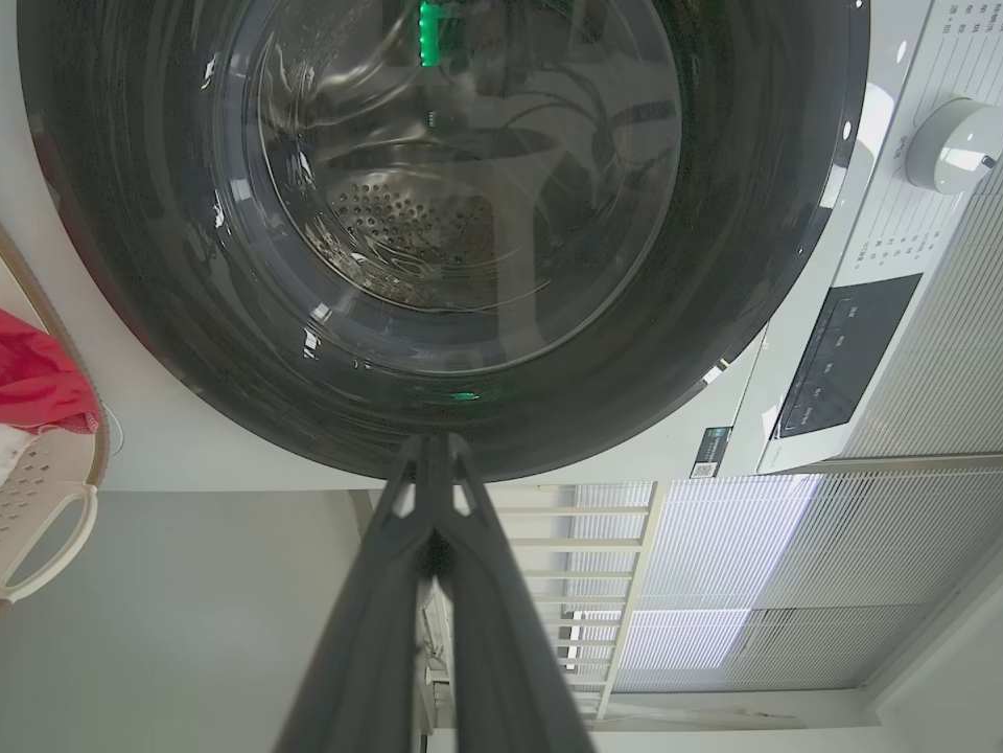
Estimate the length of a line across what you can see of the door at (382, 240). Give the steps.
Real size ≈ 48.6 cm
Opposite edges: (72, 240), (812, 240)
Apparent size = 812 − 72 = 740 px
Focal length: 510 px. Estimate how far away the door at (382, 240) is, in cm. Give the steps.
Distance = focal length × real size ÷ apparent size = 510 × 48.6 ÷ 740 = 33.5 cm
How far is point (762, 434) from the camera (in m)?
0.416
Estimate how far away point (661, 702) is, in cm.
244.5
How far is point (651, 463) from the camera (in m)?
0.445
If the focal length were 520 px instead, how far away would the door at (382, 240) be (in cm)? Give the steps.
Distance = focal length × real size ÷ apparent size = 520 × 48.6 ÷ 740 = 34.2 cm
